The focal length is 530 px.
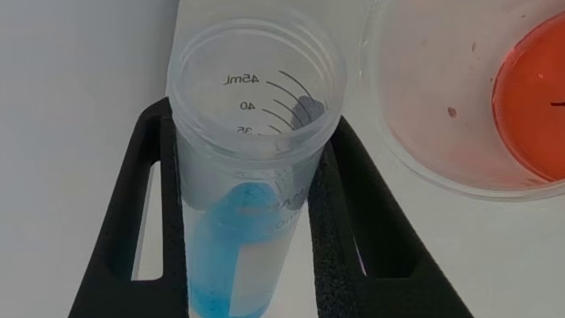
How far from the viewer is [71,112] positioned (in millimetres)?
342

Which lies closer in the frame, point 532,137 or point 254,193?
point 254,193

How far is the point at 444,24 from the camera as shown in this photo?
173mm

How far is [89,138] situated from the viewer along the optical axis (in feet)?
1.169

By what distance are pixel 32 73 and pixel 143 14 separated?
97mm

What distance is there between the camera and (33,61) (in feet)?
1.041

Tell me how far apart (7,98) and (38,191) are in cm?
6.5

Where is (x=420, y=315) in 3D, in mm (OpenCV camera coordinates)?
(18, 21, 76)

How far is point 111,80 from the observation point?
36.2 centimetres

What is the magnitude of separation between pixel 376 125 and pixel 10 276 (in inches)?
9.75

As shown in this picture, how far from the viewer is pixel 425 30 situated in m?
0.168

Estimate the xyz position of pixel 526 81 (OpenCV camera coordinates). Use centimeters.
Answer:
(10.1, -3.3, 23.9)

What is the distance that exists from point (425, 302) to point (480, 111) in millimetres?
182

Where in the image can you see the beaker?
[534,32]

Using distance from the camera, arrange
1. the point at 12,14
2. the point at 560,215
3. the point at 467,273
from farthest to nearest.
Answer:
1. the point at 12,14
2. the point at 467,273
3. the point at 560,215

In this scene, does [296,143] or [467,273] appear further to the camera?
[467,273]

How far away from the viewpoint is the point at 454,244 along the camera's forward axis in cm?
25.8

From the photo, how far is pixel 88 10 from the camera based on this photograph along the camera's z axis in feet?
1.119
